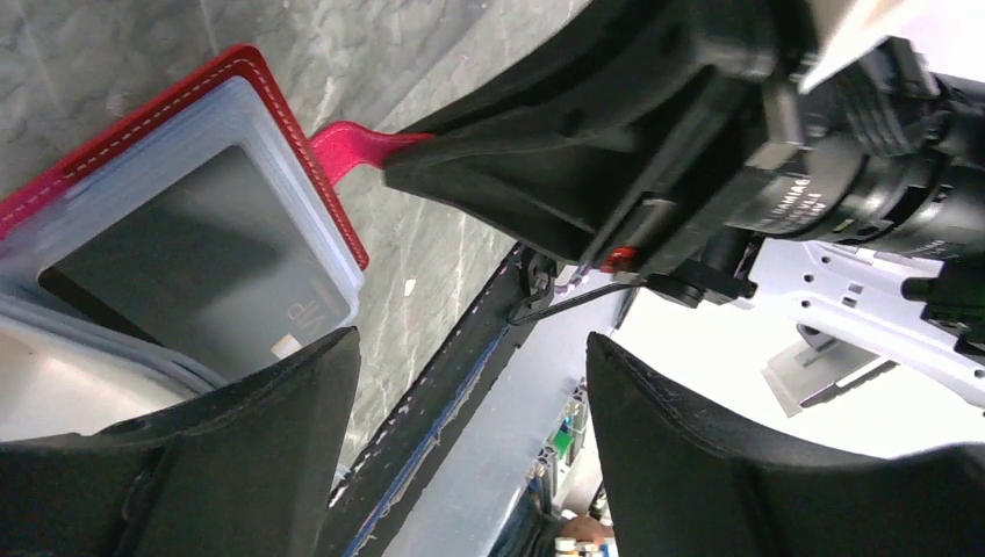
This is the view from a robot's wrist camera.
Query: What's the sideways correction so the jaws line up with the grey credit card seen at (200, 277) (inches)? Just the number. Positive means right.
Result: -3.0
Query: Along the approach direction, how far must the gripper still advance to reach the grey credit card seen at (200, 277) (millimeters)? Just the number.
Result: 8
